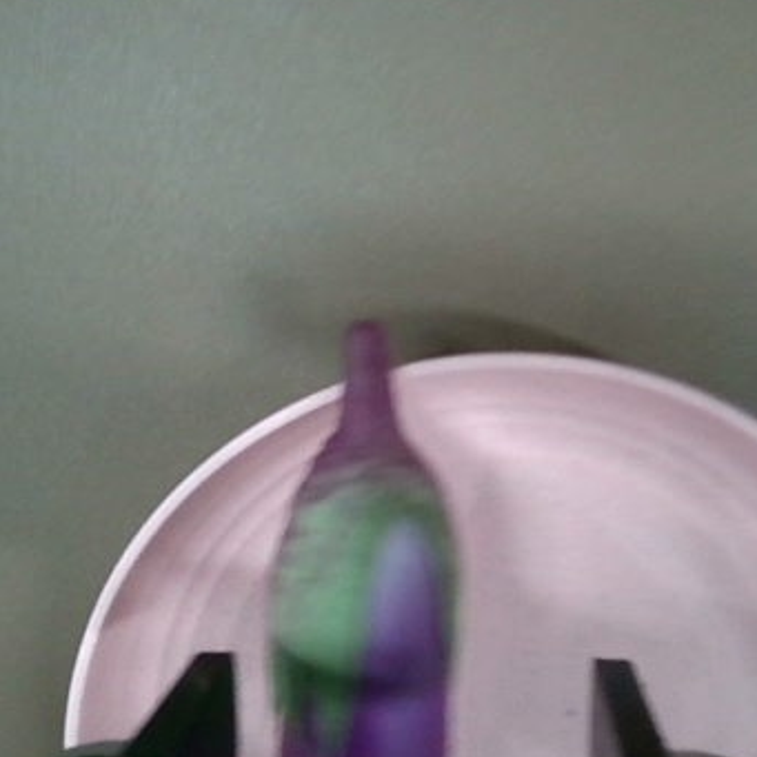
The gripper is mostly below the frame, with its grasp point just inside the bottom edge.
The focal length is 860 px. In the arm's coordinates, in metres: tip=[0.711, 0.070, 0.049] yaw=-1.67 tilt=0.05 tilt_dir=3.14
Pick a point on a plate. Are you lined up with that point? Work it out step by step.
Plate: pixel (704, 549)
Where the gripper would land: (412, 727)
Gap right in the image ~ 0.066 m
Gap up in the image ~ 0.021 m
Image right, in the arm's axes = (cos(yaw), sin(yaw)) = (cos(-1.67), sin(-1.67)) = (-0.099, -0.995)
Image up, in the arm's axes = (-sin(yaw), cos(yaw)) = (0.995, -0.099)
Move = gap right * image right + gap up * image up = 0.066 * (-0.099, -0.995) + 0.021 * (0.995, -0.099) = (0.014, -0.068) m
Target = tip + move = (0.711, 0.070) + (0.014, -0.068) = (0.725, 0.002) m
Distance to move = sqrt(0.014**2 + (-0.068)**2) = 0.069 m
Lined up (within 0.02 m)? 0.069 >= 0.02, so no
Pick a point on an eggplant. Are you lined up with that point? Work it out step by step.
Eggplant: pixel (371, 660)
Where the gripper would land: (412, 727)
Gap right in the image ~ -0.006 m
Gap up in the image ~ 0.019 m
Image right, in the arm's axes = (cos(yaw), sin(yaw)) = (cos(-1.67), sin(-1.67)) = (-0.099, -0.995)
Image up, in the arm's axes = (-sin(yaw), cos(yaw)) = (0.995, -0.099)
Move = gap right * image right + gap up * image up = -0.006 * (-0.099, -0.995) + 0.019 * (0.995, -0.099) = (0.019, 0.004) m
Target = tip + move = (0.711, 0.070) + (0.019, 0.004) = (0.730, 0.074) m
Distance to move = sqrt(0.019**2 + 0.004**2) = 0.019 m
Lined up (within 0.02 m)? 0.019 < 0.02, so yes
